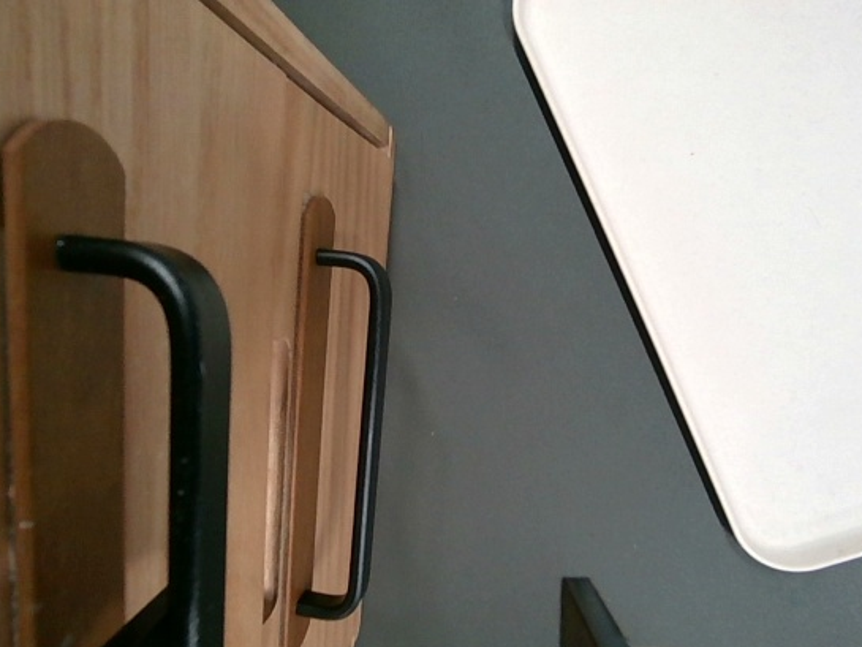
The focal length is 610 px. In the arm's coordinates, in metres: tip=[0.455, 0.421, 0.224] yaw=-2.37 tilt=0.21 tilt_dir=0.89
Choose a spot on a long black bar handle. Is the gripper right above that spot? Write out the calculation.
Long black bar handle: pixel (189, 296)
Going straight down, the gripper lands at: (478, 404)
Error right in the picture ~ -0.025 m
Error up in the picture ~ 0.075 m
Picture right, in the arm's axes = (cos(yaw), sin(yaw)) = (cos(-2.37), sin(-2.37)) = (-0.717, -0.697)
Picture up, in the arm's axes = (-sin(yaw), cos(yaw)) = (0.697, -0.717)
Move = error right * picture right + error up * picture up = -0.025 * (-0.717, -0.697) + 0.075 * (0.697, -0.717) = (0.070, -0.036) m
Goal = tip + move = (0.455, 0.421) + (0.070, -0.036) = (0.525, 0.385) m
Distance to move = sqrt(0.070**2 + (-0.036)**2) = 0.079 m
Lined up (within 0.02 m)? 0.079 >= 0.02, so no
